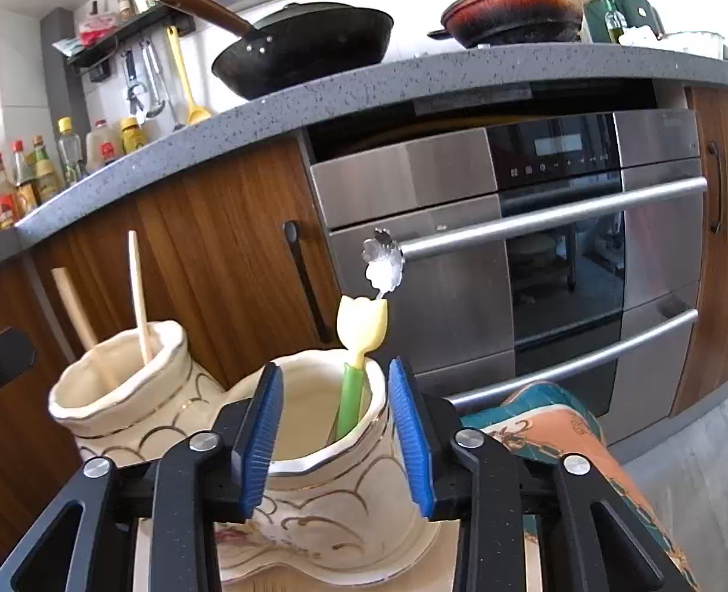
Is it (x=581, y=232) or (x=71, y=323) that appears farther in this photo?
(x=71, y=323)

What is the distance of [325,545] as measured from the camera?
13.1 cm

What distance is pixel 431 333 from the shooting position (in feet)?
1.504

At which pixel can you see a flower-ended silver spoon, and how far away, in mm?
(384, 260), 162 mm

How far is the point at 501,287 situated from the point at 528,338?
96 mm

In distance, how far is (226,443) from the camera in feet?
0.257

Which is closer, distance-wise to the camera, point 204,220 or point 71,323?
point 204,220

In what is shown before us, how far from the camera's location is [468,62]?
310 mm

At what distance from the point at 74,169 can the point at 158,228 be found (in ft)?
1.762

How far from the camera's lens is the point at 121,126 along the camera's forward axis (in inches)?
30.55

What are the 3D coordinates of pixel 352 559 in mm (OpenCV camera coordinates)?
(-3, 126, 142)

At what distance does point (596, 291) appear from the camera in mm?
444

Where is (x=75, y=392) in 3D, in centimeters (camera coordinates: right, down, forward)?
(-14.9, 5.3, 14.3)

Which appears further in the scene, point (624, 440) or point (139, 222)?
point (624, 440)

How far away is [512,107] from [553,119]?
10.6 cm

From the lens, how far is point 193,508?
55 mm

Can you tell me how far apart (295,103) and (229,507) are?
35.3 cm

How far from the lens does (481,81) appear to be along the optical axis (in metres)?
0.318

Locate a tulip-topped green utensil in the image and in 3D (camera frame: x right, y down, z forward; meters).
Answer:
(359, 358), at (-0.002, 0.028, 0.166)
